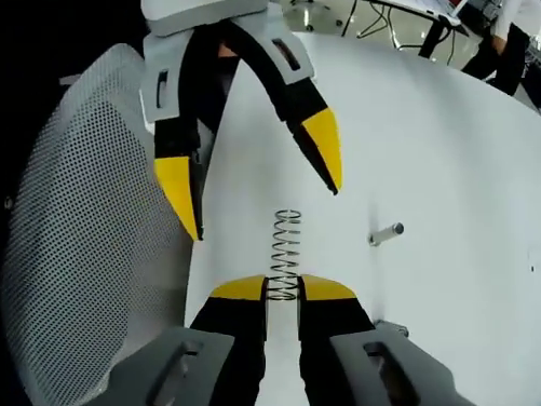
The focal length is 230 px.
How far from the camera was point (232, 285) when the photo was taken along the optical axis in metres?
0.100

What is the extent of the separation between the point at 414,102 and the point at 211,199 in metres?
0.361

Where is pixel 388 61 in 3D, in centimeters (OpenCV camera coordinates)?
(23.7, -27.6, 34.8)

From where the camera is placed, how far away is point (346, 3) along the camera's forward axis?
5.864 ft

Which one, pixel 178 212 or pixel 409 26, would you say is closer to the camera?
pixel 178 212

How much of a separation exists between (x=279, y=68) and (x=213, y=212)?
0.176 m

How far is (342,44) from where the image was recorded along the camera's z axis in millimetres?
360

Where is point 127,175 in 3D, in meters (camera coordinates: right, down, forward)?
(-0.142, -0.024, 0.196)

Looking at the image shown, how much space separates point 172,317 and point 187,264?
2.82 inches

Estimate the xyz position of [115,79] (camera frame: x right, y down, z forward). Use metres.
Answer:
(-0.144, -0.107, 0.151)

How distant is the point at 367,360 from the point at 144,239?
23.9 centimetres

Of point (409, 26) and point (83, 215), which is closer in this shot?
point (83, 215)

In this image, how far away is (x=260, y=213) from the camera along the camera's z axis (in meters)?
0.252

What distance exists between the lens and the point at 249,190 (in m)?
0.261

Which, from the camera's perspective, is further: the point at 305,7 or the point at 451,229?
the point at 305,7

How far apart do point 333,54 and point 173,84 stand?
1.180ft

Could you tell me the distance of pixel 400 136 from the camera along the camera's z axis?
28.5 cm

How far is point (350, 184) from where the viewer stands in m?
0.262

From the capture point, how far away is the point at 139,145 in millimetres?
202

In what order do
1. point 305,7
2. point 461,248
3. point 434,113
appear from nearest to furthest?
point 461,248, point 434,113, point 305,7

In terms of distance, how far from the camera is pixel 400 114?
0.981ft

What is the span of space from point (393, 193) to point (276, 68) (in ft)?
0.708

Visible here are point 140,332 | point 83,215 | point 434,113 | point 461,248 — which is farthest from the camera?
point 434,113
